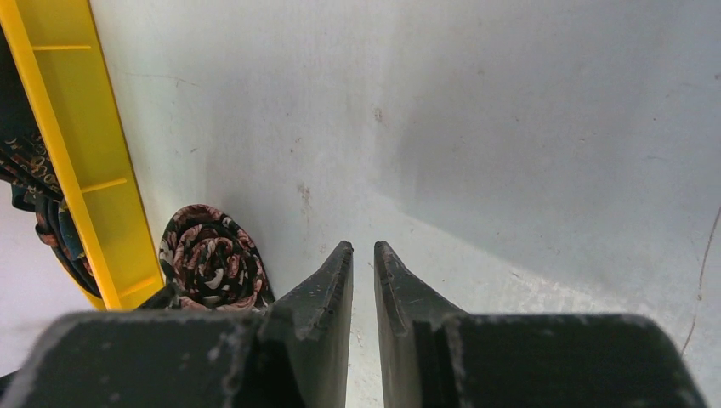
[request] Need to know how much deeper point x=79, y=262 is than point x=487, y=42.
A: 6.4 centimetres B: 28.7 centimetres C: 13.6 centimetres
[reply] B
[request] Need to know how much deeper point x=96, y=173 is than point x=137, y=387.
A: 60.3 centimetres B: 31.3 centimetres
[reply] B
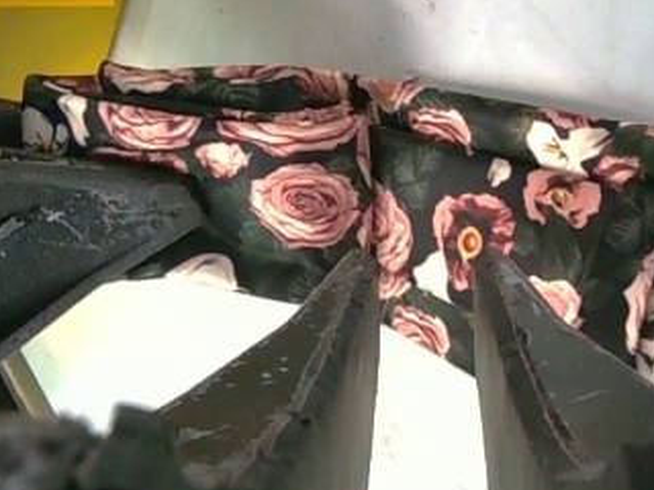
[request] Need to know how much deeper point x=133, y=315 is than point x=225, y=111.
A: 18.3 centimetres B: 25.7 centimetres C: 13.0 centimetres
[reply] C
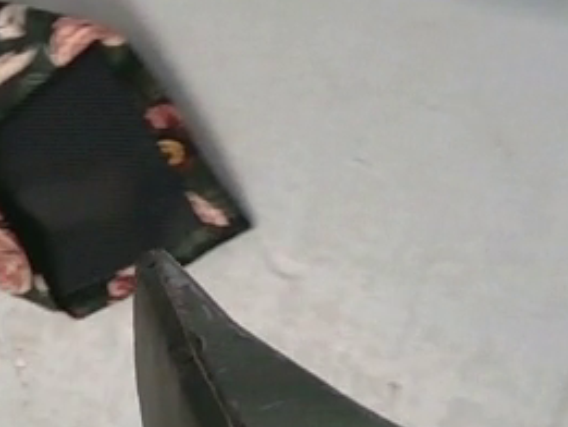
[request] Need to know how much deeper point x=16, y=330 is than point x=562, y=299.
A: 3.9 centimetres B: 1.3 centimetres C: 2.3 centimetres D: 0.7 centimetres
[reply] A
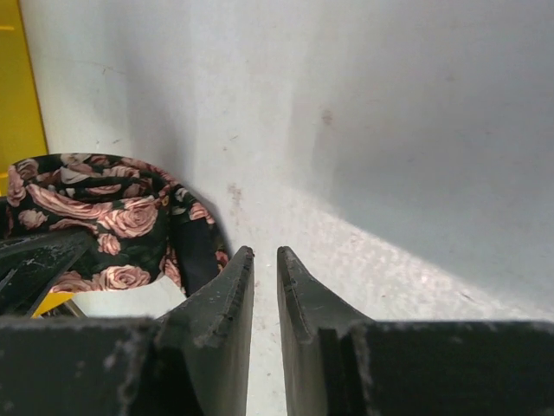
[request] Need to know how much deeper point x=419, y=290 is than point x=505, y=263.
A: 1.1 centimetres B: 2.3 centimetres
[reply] B
